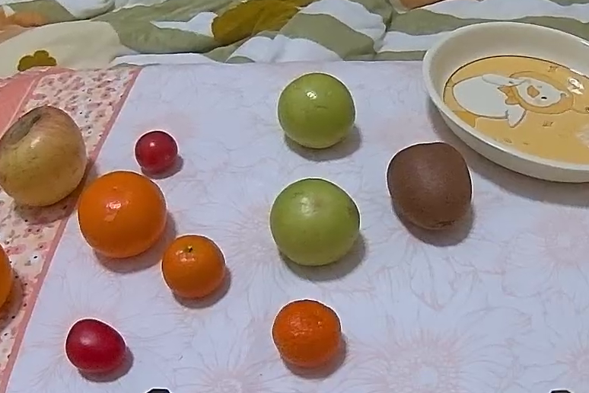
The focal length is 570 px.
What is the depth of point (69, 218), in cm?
37.4
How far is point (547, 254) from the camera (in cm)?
35.8
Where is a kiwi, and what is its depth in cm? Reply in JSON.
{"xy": [425, 175], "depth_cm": 35.0}
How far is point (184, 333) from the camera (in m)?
0.318
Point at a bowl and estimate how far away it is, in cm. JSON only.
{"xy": [536, 99], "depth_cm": 45.3}
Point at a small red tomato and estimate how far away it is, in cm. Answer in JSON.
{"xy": [96, 346], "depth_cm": 28.7}
